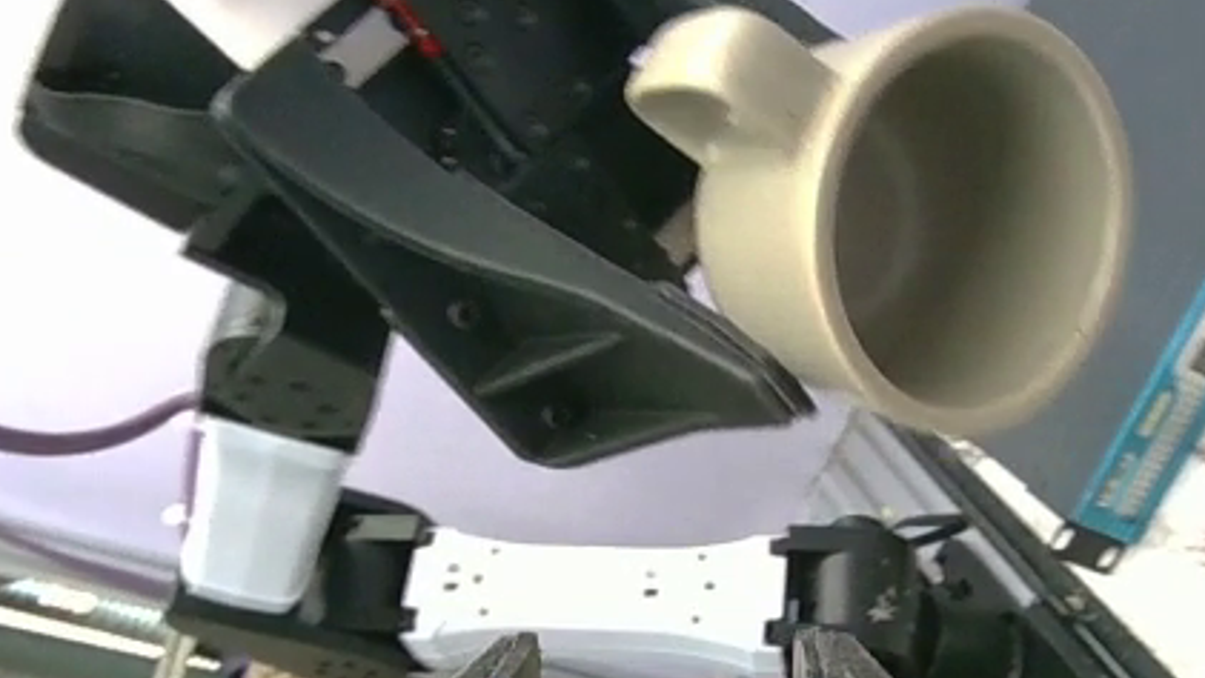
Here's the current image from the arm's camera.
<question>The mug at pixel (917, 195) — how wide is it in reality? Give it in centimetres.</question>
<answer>approx. 7.2 centimeters</answer>
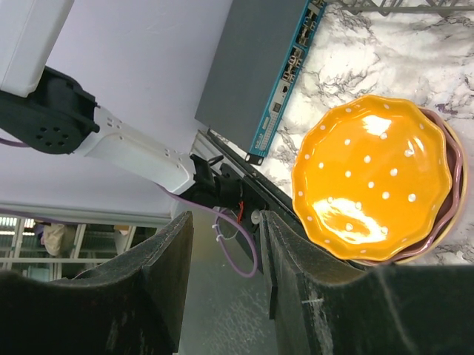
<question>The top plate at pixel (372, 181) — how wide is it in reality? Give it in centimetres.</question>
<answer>approx. 19.2 centimeters</answer>
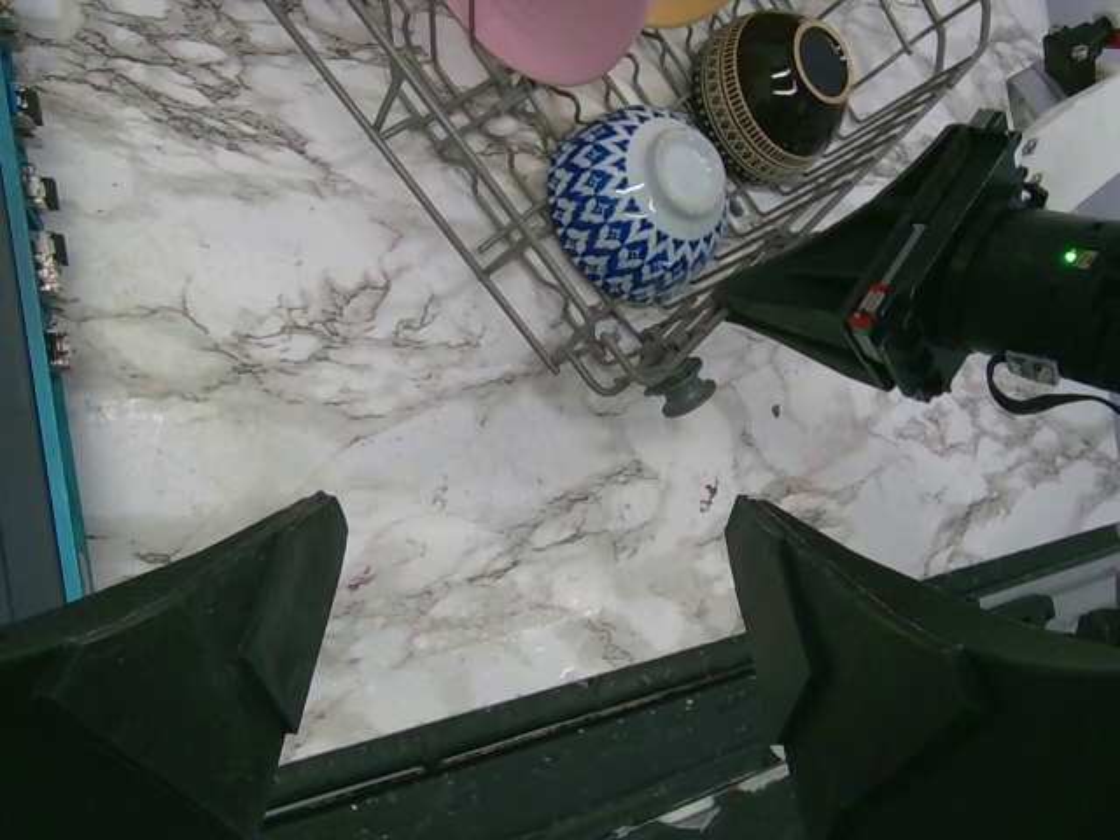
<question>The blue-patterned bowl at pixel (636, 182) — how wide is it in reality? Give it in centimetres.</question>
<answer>approx. 10.4 centimeters</answer>
